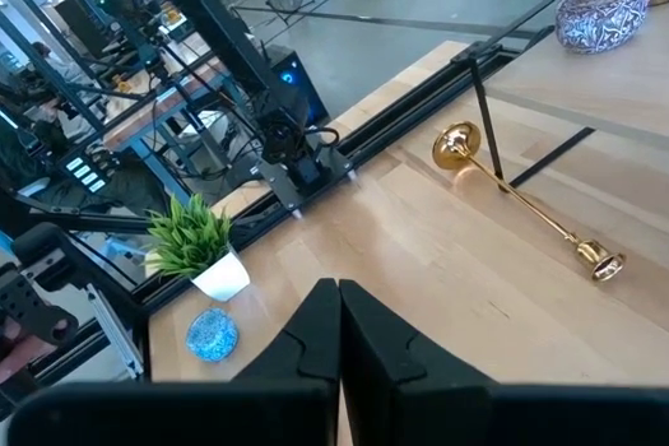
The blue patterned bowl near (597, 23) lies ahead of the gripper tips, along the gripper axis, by 0.267 metres.
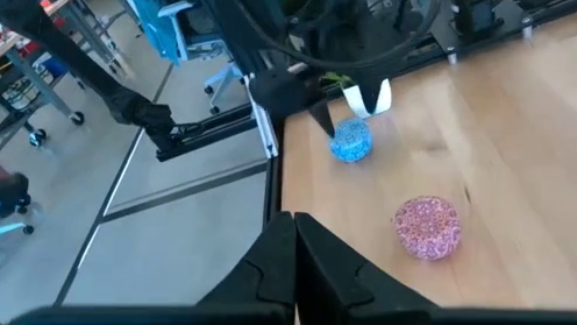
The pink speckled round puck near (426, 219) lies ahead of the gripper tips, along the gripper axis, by 0.244 metres.
